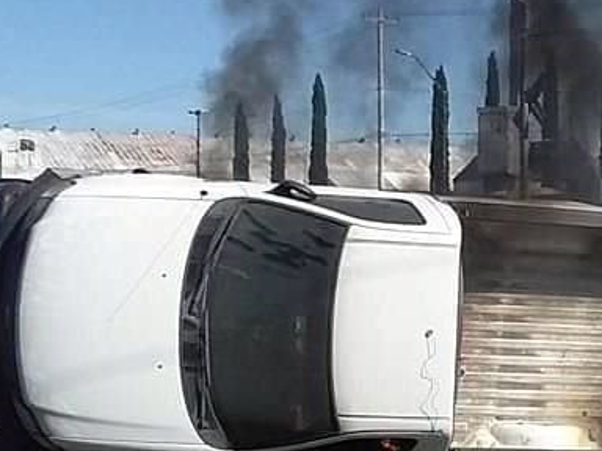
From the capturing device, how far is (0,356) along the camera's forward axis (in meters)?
10.1

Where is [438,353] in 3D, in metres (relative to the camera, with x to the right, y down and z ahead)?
(0.82, 0.76, 9.93)

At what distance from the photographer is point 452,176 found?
1759 centimetres

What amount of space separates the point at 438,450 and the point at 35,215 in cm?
280

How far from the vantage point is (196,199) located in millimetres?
10128

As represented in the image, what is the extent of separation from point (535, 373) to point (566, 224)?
99cm

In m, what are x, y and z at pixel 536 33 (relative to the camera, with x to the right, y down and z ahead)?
(2.20, -1.80, 15.59)

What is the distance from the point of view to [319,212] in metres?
9.98

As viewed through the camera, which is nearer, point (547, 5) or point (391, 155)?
point (547, 5)

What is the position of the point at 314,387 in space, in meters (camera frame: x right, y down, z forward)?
(0.08, 0.95, 9.85)

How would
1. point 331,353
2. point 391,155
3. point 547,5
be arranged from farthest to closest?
point 391,155
point 547,5
point 331,353

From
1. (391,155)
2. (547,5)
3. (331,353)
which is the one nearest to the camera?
(331,353)

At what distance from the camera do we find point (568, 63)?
50.9 feet

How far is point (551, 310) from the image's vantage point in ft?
34.8

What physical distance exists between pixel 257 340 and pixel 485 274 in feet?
5.33

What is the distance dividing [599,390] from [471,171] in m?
5.89

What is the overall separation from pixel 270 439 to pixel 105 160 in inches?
1874

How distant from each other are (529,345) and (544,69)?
557 centimetres

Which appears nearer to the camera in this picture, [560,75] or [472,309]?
[472,309]

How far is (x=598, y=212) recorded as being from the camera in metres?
10.5

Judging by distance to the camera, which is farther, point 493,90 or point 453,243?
point 493,90

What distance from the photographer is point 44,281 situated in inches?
390

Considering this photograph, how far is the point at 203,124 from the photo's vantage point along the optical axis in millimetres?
24327
